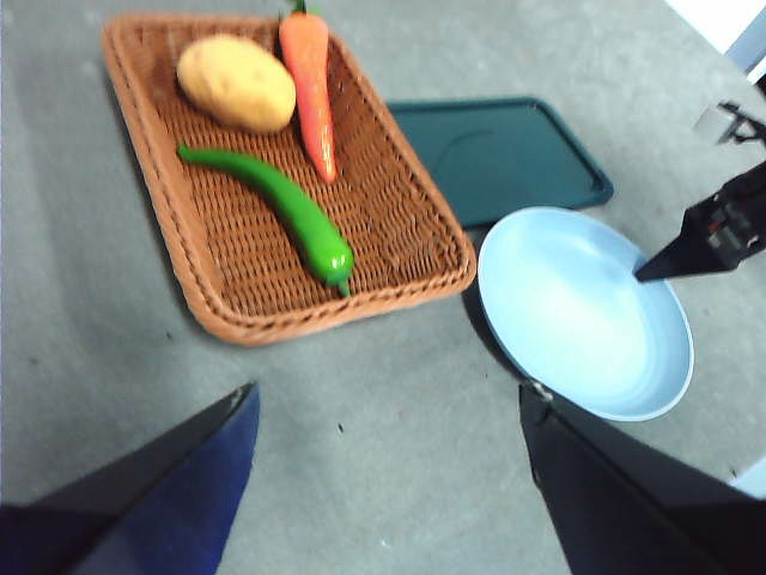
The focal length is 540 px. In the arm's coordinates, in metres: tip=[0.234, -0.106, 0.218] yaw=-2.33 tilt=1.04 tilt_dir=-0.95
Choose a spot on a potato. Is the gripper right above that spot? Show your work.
Potato: pixel (236, 83)
Where the gripper would land: (276, 566)
Error right in the picture ≈ -0.076 m
Error up in the picture ≈ 0.305 m
Picture right, in the arm's axes = (cos(yaw), sin(yaw)) = (cos(-2.33), sin(-2.33)) = (-0.688, -0.725)
Picture up, in the arm's axes = (-sin(yaw), cos(yaw)) = (0.725, -0.688)
Move = error right × picture right + error up × picture up = -0.076 × (-0.688, -0.725) + 0.305 × (0.725, -0.688) = (0.273, -0.155) m
Goal = tip + move = (0.234, -0.106) + (0.273, -0.155) = (0.507, -0.261) m
Length of the move = √(0.273² + (-0.155)²) = 0.314 m
Lined up (within 0.02 m)? 0.314 ≥ 0.02, so no
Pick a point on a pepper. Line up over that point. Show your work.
Pepper: pixel (302, 219)
Where the gripper would land: (276, 566)
Error right in the picture ≈ -0.014 m (measured in the arm's xy plane; from this camera angle, the point appears right of the landing spot)
Error up in the picture ≈ 0.208 m
Picture right, in the arm's axes = (cos(yaw), sin(yaw)) = (cos(-2.33), sin(-2.33)) = (-0.688, -0.725)
Picture up, in the arm's axes = (-sin(yaw), cos(yaw)) = (0.725, -0.688)
Move = error right × picture right + error up × picture up = -0.014 × (-0.688, -0.725) + 0.208 × (0.725, -0.688) = (0.160, -0.133) m
Goal = tip + move = (0.234, -0.106) + (0.160, -0.133) = (0.394, -0.239) m
Length of the move = √(0.160² + (-0.133)²) = 0.208 m
Lined up to begin with (within 0.02 m)? 0.208 ≥ 0.02, so no
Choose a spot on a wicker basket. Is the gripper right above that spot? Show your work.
Wicker basket: pixel (395, 246)
Where the gripper would land: (276, 566)
Error right in the picture ≈ 0.059 m
Error up in the picture ≈ 0.218 m
Picture right, in the arm's axes = (cos(yaw), sin(yaw)) = (cos(-2.33), sin(-2.33)) = (-0.688, -0.725)
Picture up, in the arm's axes = (-sin(yaw), cos(yaw)) = (0.725, -0.688)
Move = error right × picture right + error up × picture up = 0.059 × (-0.688, -0.725) + 0.218 × (0.725, -0.688) = (0.117, -0.193) m
Goal = tip + move = (0.234, -0.106) + (0.117, -0.193) = (0.351, -0.299) m
Length of the move = √(0.117² + (-0.193)²) = 0.226 m
Lined up (within 0.02 m)? 0.226 ≥ 0.02, so no
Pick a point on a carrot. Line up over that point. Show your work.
Carrot: pixel (310, 90)
Where the gripper would land: (276, 566)
Error right in the picture ≈ -0.022 m (measured in the arm's xy plane; from this camera angle, the point appears right of the landing spot)
Error up in the picture ≈ 0.332 m
Picture right, in the arm's axes = (cos(yaw), sin(yaw)) = (cos(-2.33), sin(-2.33)) = (-0.688, -0.725)
Picture up, in the arm's axes = (-sin(yaw), cos(yaw)) = (0.725, -0.688)
Move = error right × picture right + error up × picture up = -0.022 × (-0.688, -0.725) + 0.332 × (0.725, -0.688) = (0.256, -0.212) m
Goal = tip + move = (0.234, -0.106) + (0.256, -0.212) = (0.490, -0.318) m
Length of the move = √(0.256² + (-0.212)²) = 0.332 m
Lined up to begin with (within 0.02 m)? 0.332 ≥ 0.02, so no
